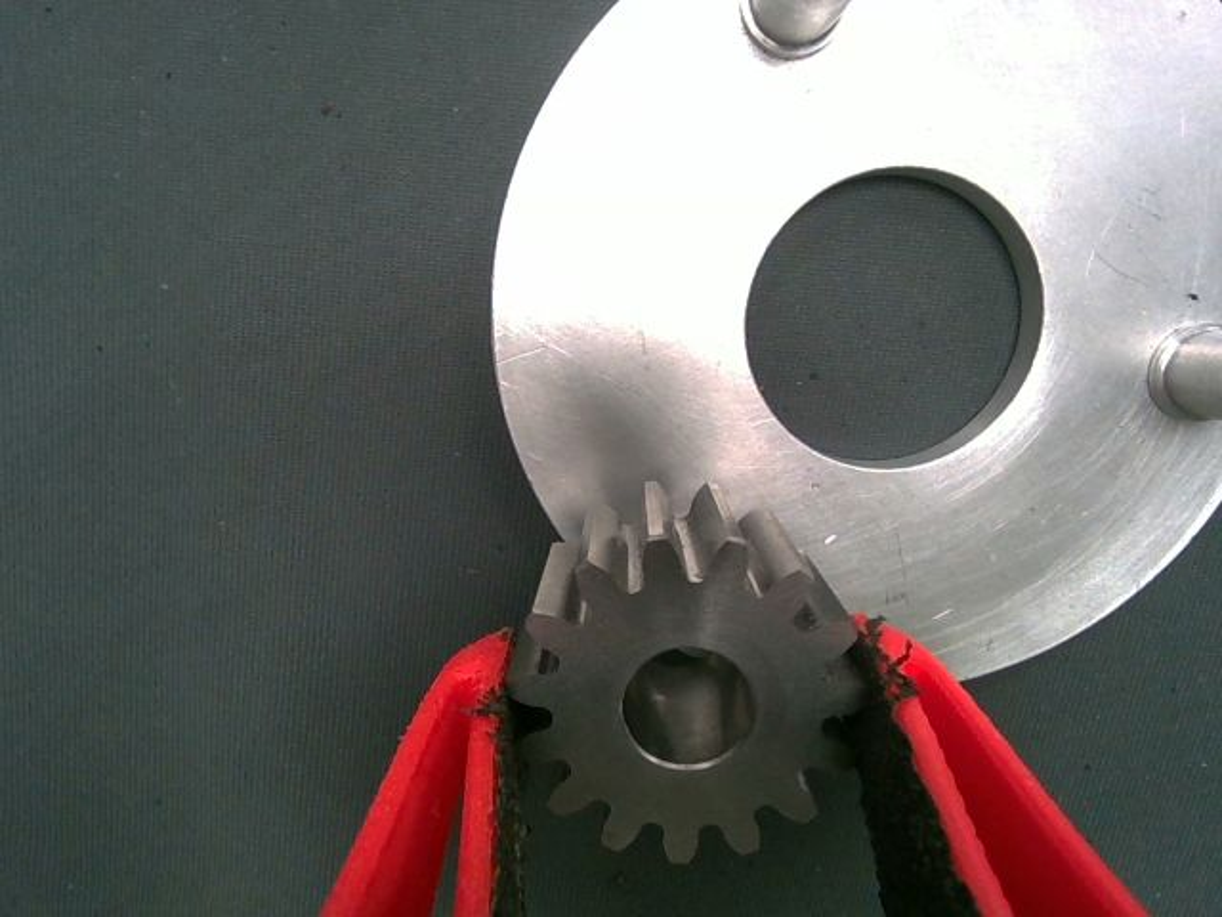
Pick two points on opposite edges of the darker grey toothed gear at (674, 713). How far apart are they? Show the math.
Actual size ≈ 4.4 cm
Edge pixels: (627, 845), (745, 518)
Size in pixels = √((745 - 627)² + (845 - 518)²) = 348 px
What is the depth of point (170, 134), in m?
0.124
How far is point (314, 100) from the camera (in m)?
0.123
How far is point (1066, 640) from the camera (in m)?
0.141
